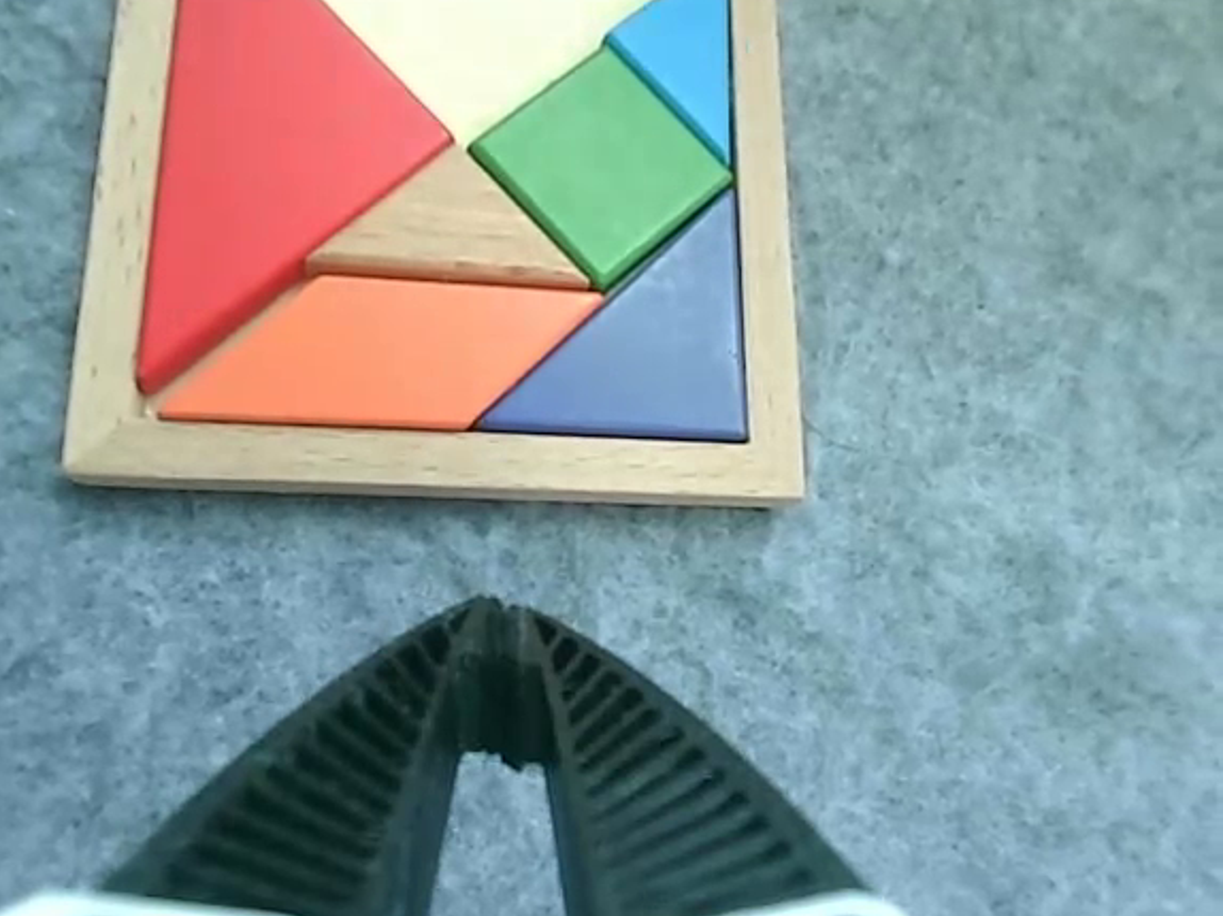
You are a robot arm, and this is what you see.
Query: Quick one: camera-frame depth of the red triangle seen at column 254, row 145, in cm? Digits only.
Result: 16.8
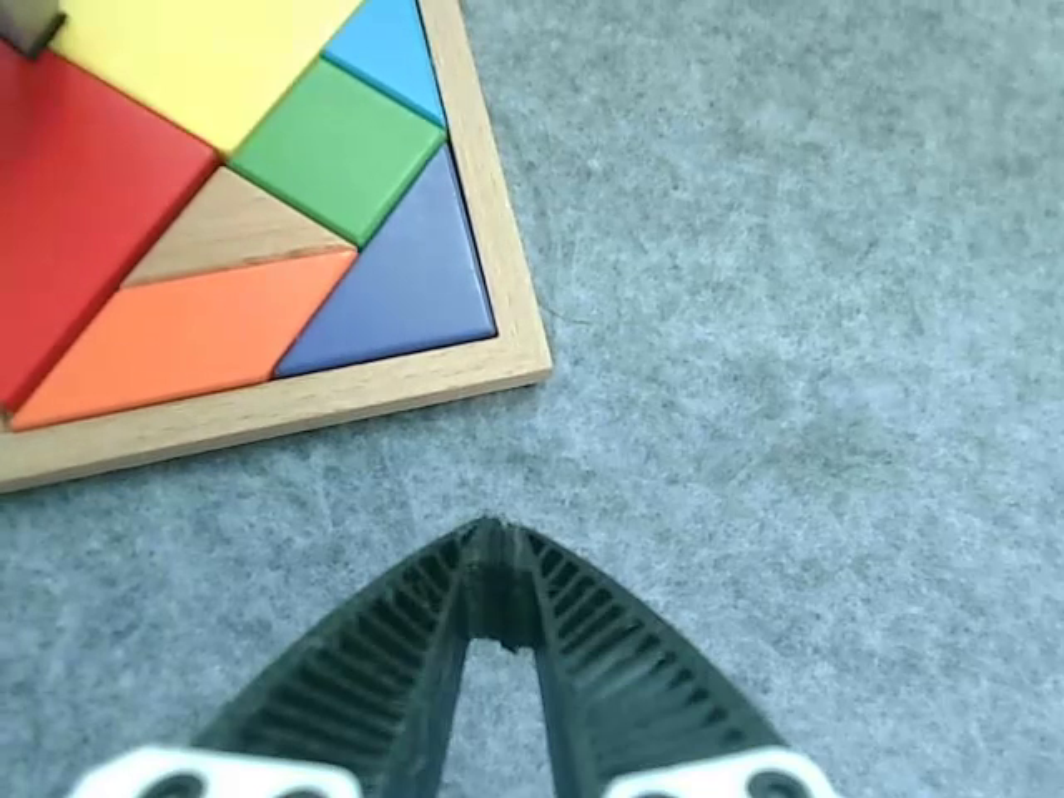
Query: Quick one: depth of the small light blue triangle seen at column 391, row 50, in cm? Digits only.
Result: 18.1
